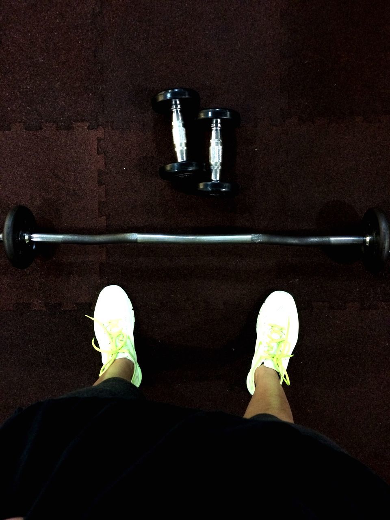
Query: the black weight plate seen at [17, 237] vs the white sneaker seen at [274, 335], which is bigger irl
Result: white sneaker
Query: Tell me the width of the chrome dumbbell handle seen at [178, 131] in the real world. (Unit: centimeters) Round it. Number only.
Result: 3
Query: The dumbbell seen at [178, 133]: how long? (Unit: centimeters) Round it. Number only.
Result: 23
Query: Not the length, the width: how wide is the white sneaker seen at [274, 335]? (Unit: centimeters) Round it. Number only.
Result: 10
Query: What is the real-world size of the chrome dumbbell handle seen at [178, 131] at its longest? (Unit: centimeters) Round it. Number only.
Result: 15
Query: Need depth of the white sneaker seen at [274, 335] from the camera. (Unit: centimeters) Round it. Number only.
Result: 110
